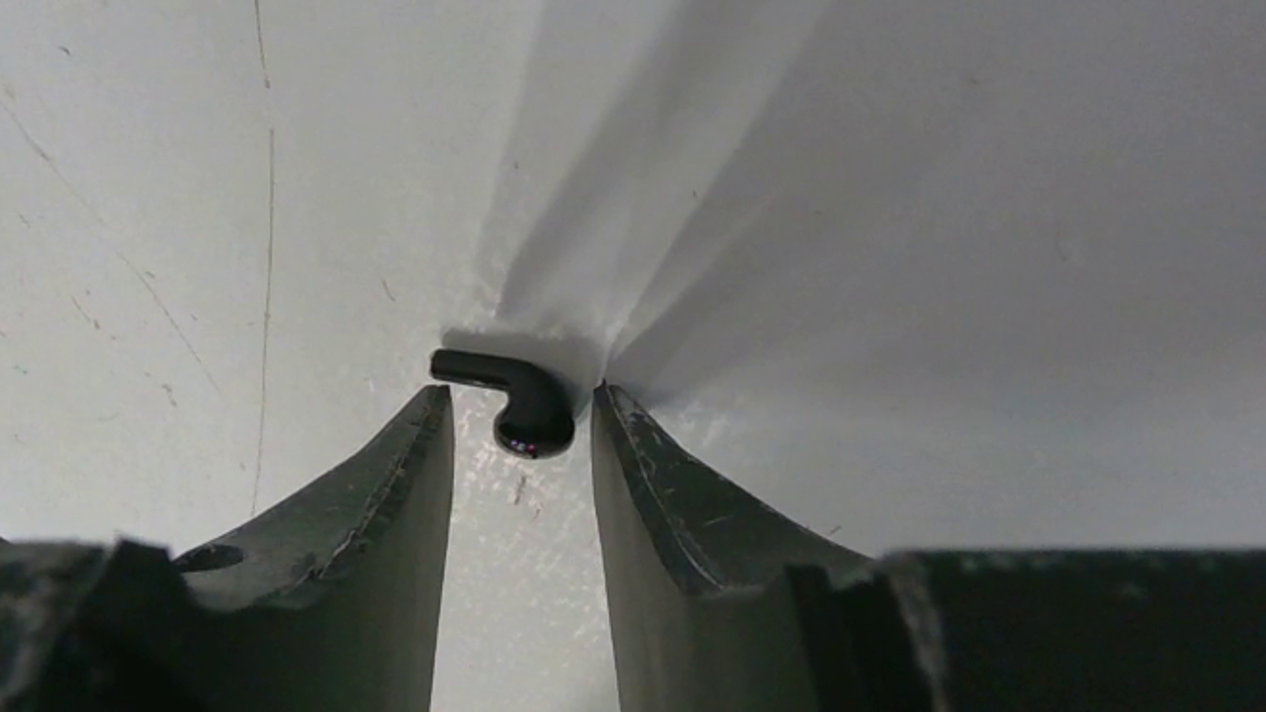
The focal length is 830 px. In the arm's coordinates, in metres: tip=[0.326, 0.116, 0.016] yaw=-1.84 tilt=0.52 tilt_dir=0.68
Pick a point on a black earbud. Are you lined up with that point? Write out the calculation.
Black earbud: pixel (539, 418)
Spot straight below the gripper: (530, 390)
Gap right in the image: about 0.002 m
Gap up in the image: about -0.005 m
Image right, in the arm's axes = (cos(yaw), sin(yaw)) = (cos(-1.84), sin(-1.84)) = (-0.266, -0.964)
Image up, in the arm's axes = (-sin(yaw), cos(yaw)) = (0.964, -0.266)
Move = gap right * image right + gap up * image up = 0.002 * (-0.266, -0.964) + (-0.005) * (0.964, -0.266) = (-0.005, -0.001) m
Goal = tip + move = (0.326, 0.116) + (-0.005, -0.001) = (0.321, 0.115) m
Length of the move = sqrt((-0.005)^2 + (-0.001)^2) = 0.005 m
Lined up (within 0.02 m)? 0.005 < 0.02, so yes
